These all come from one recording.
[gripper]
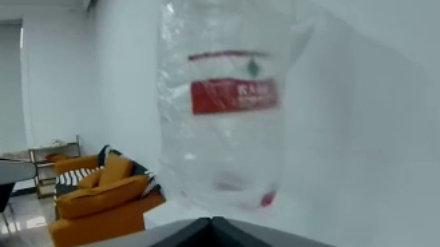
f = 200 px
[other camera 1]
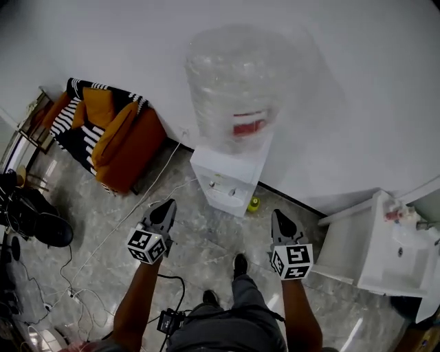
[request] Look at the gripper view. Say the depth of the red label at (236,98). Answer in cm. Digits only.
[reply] 31.7
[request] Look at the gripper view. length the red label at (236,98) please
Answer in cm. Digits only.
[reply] 15.2
